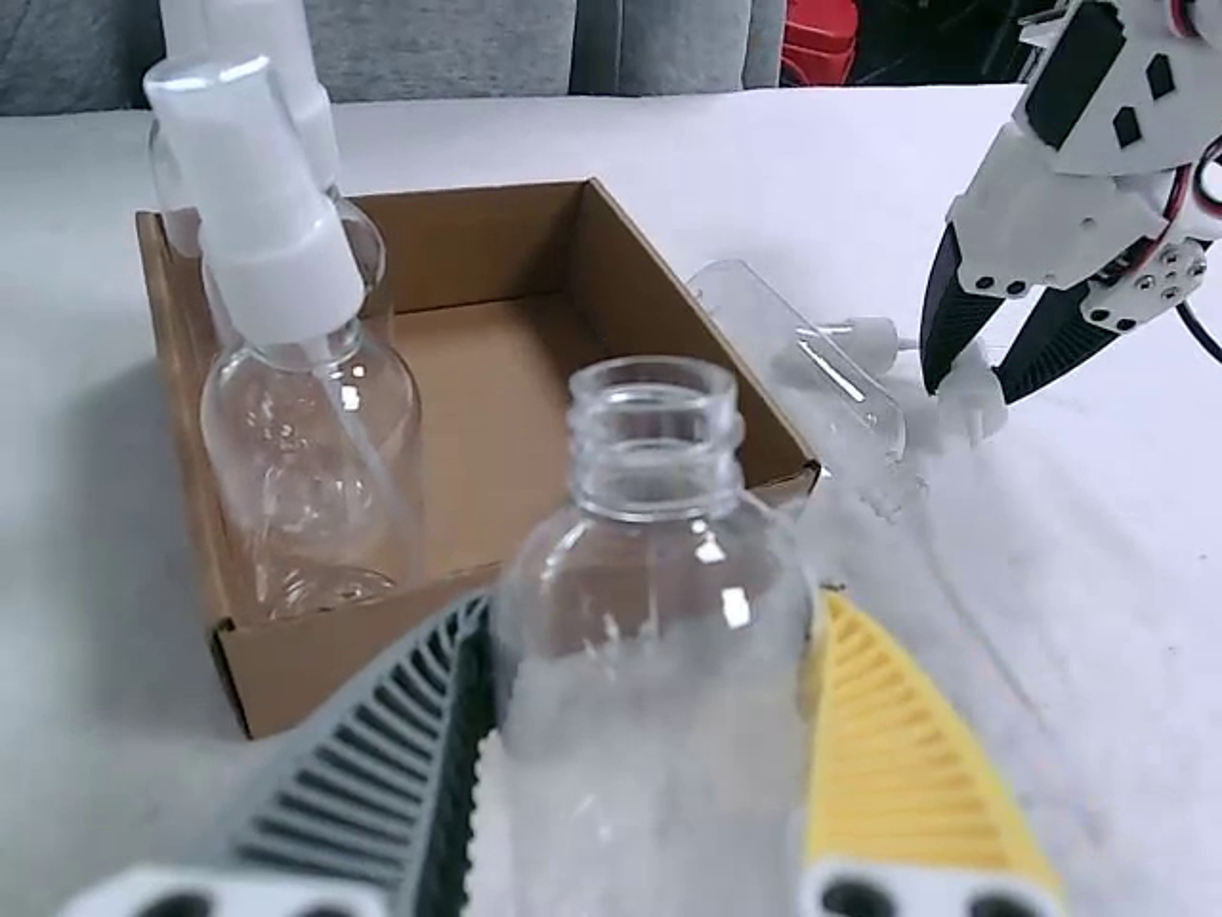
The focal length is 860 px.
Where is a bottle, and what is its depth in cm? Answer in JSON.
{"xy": [655, 606], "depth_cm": 10.4}
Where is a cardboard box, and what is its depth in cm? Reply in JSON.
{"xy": [524, 285], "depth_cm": 40.2}
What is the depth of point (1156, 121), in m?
0.250
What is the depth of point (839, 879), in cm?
7.4
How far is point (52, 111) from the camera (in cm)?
48.7
